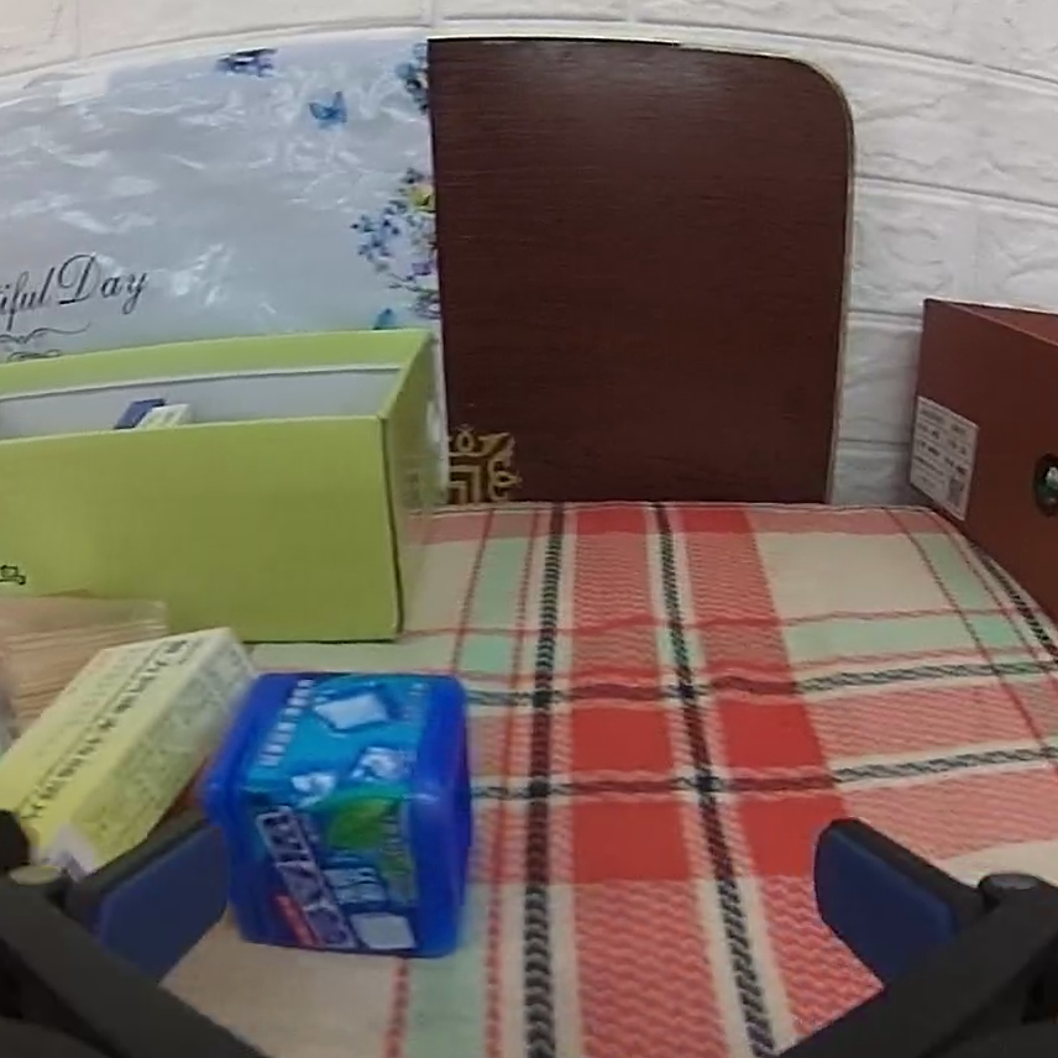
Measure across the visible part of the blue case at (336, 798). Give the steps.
Actual span ≈ 6.9 cm
Opposite edges: (336, 675), (336, 949)
Apparent span = 949 − 675 = 274 px
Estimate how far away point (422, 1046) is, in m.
0.19
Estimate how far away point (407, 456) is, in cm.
35.6
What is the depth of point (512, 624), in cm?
36.0
